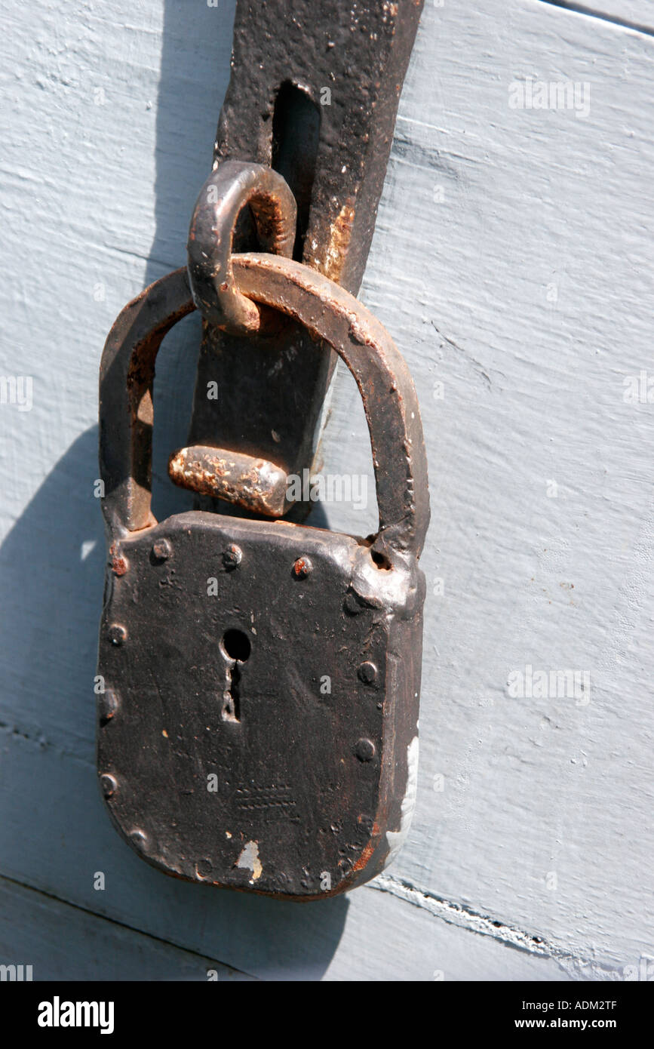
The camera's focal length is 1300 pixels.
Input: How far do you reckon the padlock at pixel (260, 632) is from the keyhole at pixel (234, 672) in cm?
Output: 1.4 cm or so.
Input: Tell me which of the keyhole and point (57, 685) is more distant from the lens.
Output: Point (57, 685) lies farther out.
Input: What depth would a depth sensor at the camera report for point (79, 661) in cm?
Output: About 35.6 cm from the camera.
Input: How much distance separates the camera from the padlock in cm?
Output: That's 29.6 cm.
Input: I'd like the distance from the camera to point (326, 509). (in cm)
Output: The depth is 32.5 cm.
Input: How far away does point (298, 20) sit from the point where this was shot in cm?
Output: Approximately 28.2 cm.
